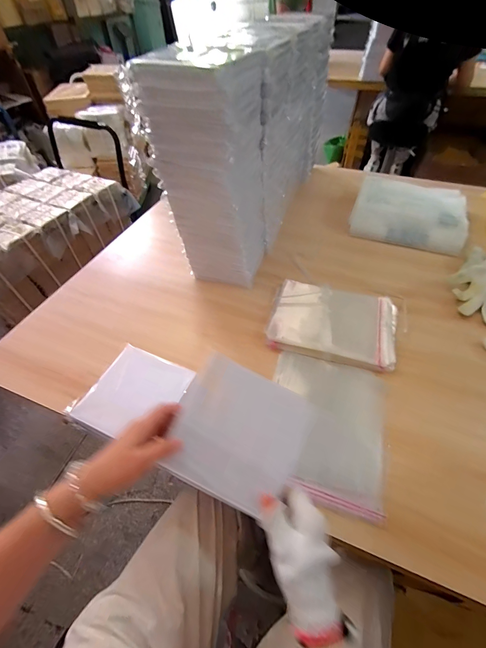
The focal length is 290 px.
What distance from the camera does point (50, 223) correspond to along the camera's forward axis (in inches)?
50.63

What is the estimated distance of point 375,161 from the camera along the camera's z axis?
2135 mm

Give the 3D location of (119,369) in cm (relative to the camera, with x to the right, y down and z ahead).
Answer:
(-22.1, 8.1, 51.8)

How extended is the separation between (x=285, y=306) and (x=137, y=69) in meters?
0.489

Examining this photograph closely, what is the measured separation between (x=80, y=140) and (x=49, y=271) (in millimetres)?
1116

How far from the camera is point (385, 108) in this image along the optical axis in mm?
1689

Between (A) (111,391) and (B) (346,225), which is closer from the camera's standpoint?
(A) (111,391)

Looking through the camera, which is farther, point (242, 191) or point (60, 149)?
point (60, 149)

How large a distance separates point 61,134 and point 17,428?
1.773 m

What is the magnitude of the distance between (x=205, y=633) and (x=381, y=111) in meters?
2.278

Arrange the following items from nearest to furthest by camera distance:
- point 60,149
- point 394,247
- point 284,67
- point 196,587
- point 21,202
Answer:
point 196,587, point 284,67, point 394,247, point 21,202, point 60,149

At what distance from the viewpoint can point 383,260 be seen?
77.4 cm

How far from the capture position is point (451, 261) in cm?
75.2

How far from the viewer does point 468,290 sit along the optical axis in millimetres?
690

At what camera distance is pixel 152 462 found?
1.058 ft

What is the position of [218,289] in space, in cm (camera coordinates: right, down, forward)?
(-6.1, -8.5, 71.5)

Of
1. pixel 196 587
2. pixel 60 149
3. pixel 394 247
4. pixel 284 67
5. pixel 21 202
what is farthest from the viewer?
pixel 60 149

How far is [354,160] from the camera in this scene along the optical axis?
233.4cm

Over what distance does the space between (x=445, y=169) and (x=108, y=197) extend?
2.000m

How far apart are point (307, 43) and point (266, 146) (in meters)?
0.308

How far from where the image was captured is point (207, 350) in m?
0.664

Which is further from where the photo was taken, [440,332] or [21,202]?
[21,202]

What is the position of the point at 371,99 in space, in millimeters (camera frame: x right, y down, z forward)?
(858, -1496, 1931)
